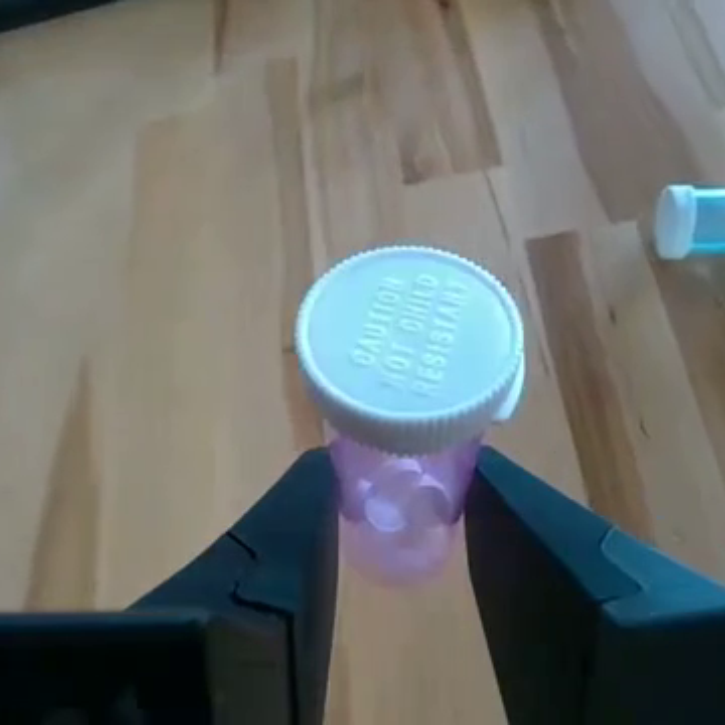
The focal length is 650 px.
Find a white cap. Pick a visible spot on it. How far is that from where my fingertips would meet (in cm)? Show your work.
Where the fingertips would meet: at (407, 474), depth ≈ 10.9 cm
White cap: at (407, 325), depth ≈ 7.6 cm
Ahead = object depth − fingertip depth = 7.6 − 10.9 = -3.3 cm
Right of the fingertips ≈ -0.3 cm
Down from the fingertips ≈ -2.3 cm
Straight-line distance = √(ahead² + right² + down²) = √((-3.3)² + (-0.3)² + (-2.3)²) = 4.0 cm
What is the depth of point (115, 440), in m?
0.27
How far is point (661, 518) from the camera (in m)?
0.21
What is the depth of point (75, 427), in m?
0.27
